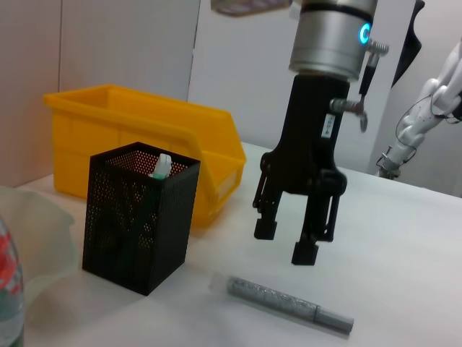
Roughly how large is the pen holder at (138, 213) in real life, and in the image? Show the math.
Actual size ≈ 13.3 cm
Edges: (125, 287), (147, 146)
Size in the image = sqrt((147 - 125)^2 + (287 - 146)^2) = 143 px
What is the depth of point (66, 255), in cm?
33.7
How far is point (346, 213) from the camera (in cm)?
63.9
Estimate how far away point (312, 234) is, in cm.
35.2
